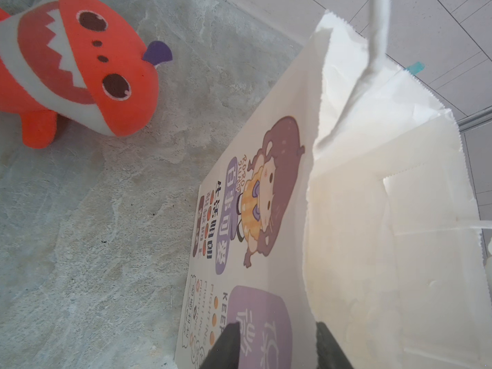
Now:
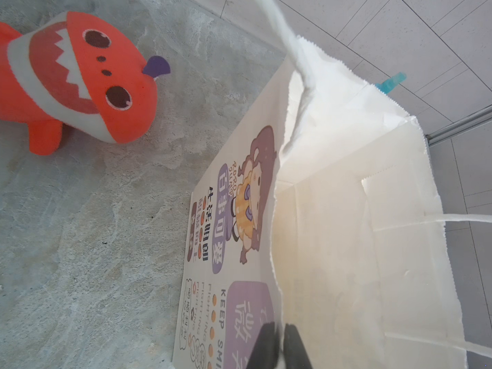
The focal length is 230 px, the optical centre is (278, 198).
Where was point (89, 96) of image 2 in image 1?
[84, 85]
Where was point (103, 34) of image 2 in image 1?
[99, 16]
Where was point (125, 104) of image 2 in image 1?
[124, 94]
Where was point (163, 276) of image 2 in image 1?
[165, 276]
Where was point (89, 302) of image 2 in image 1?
[88, 304]
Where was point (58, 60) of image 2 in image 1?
[50, 44]
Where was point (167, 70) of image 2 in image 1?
[169, 57]
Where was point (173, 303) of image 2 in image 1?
[175, 304]
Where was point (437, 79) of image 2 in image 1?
[454, 69]
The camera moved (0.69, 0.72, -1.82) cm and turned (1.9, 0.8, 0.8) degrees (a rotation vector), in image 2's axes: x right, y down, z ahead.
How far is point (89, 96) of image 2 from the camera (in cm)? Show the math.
Match in image 1: (84, 85)
Lens distortion: small, but non-square pixels can throw off triangulation
Depth by eye ≈ 23.0 cm
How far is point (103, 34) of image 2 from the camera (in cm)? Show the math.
Match in image 1: (99, 16)
Lens distortion: small, but non-square pixels can throw off triangulation
Depth by eye ≈ 24.2 cm
